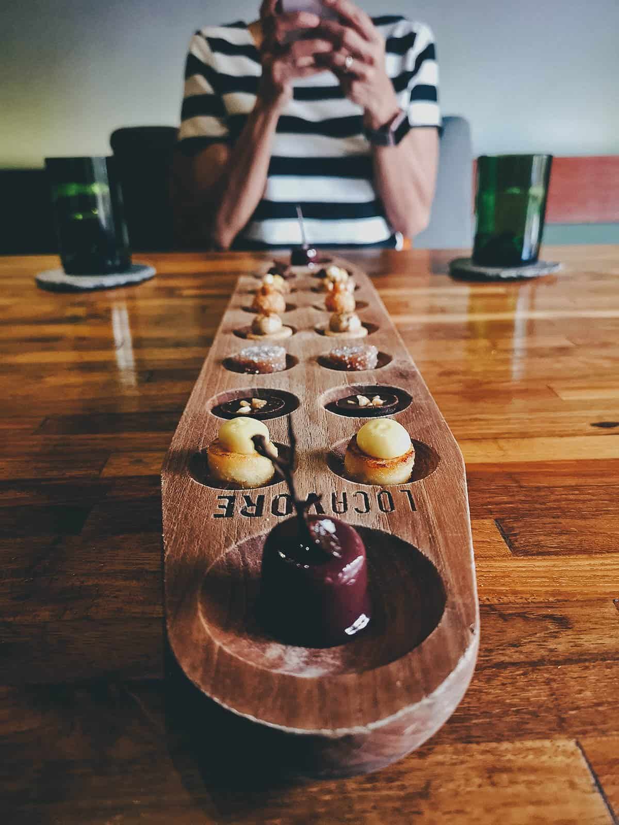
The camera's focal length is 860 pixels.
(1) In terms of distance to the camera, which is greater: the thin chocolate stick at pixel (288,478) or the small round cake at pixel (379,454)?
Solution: The small round cake, it's more distant.
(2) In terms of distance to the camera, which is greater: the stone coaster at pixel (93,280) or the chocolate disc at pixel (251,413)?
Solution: The stone coaster, it's more distant.
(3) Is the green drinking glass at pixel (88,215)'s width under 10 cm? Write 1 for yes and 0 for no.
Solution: 1
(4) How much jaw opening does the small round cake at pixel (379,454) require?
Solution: Probably around 3.2 cm.
